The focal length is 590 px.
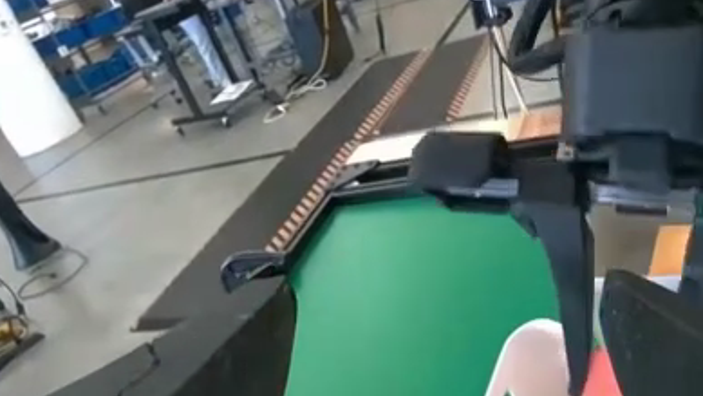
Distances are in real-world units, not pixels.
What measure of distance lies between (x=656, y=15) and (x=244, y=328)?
0.637 ft

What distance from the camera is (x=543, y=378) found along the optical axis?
0.35 meters

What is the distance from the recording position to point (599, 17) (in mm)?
217

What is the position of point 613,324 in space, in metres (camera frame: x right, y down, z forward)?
(0.045, 0.022, 0.098)

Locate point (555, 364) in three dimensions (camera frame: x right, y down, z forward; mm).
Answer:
(127, 103, 355)

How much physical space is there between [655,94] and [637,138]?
0.02 metres

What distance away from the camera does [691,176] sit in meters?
0.20

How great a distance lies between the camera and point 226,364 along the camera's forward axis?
0.246 feet

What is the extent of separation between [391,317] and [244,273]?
0.662ft

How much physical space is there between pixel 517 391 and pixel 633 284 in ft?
0.88

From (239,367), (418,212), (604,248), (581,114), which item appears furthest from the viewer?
(418,212)

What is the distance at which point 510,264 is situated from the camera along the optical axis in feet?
1.84

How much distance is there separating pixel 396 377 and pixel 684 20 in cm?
36.9

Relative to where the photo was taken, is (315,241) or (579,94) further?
(315,241)

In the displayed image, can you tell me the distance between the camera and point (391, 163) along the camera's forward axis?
794 mm

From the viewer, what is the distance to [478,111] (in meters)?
2.97

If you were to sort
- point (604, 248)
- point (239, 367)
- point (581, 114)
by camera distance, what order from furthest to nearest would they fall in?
point (604, 248)
point (581, 114)
point (239, 367)

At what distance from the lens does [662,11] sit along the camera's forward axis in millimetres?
202

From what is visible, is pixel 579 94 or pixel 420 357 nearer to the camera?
pixel 579 94

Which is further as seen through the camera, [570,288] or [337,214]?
[337,214]

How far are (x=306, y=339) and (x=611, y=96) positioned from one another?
0.43 meters

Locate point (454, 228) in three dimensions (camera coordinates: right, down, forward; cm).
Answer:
(11.6, 3.4, 65.1)

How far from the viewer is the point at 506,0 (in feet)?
3.38
